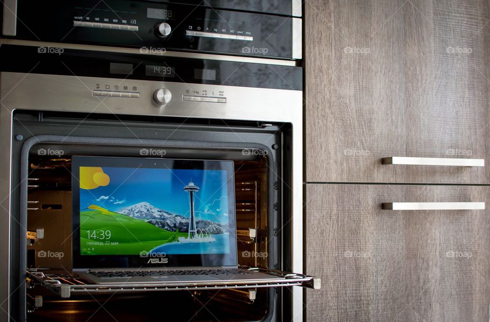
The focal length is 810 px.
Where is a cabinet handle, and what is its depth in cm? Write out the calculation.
Position in the image: (433, 205)
Opposite edges: (383, 206), (484, 205)
Size in pixels = sqrt((484 - 383)^2 + (206 - 205)^2) = 101 px
Physical size ≈ 19.9 cm
Depth = focal length * physical size / size in pixels = 810 * 19.9 / 101 = 159.6 cm
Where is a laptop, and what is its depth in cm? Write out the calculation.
Position in the image: (155, 221)
Opposite edges: (73, 208), (279, 277)
Size in pixels = sqrt((279 - 73)^2 + (277 - 208)^2) = 217 px
Physical size ≈ 39.3 cm
Depth = focal length * physical size / size in pixels = 810 * 39.3 / 217 = 146.7 cm
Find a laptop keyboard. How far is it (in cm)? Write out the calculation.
Position in the image: (171, 273)
Opposite edges: (90, 273), (251, 273)
Size in pixels = 251 - 90 = 161 px
Physical size ≈ 27.8 cm
Depth = focal length * physical size / size in pixels = 810 * 27.8 / 161 = 139.9 cm
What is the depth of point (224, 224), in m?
1.493
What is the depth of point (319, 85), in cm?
155.8
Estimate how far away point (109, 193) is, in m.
1.446
